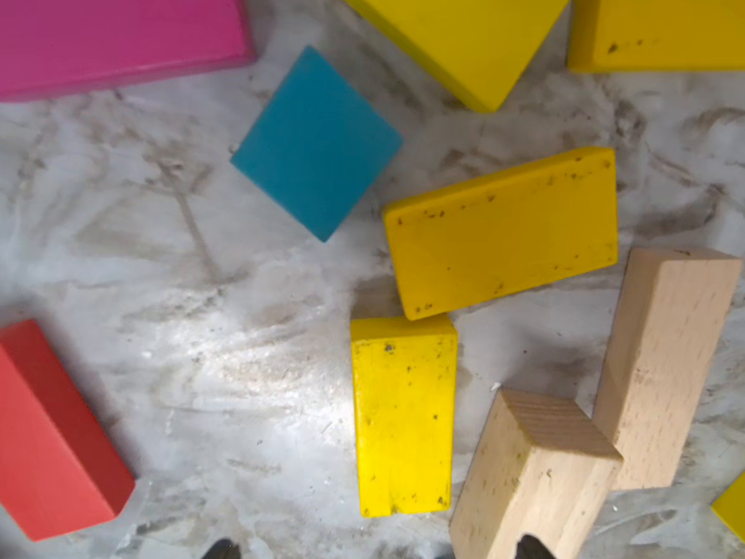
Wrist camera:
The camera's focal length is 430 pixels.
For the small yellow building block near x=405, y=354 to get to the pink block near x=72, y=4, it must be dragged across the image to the left.
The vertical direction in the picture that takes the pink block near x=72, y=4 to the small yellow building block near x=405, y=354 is down.
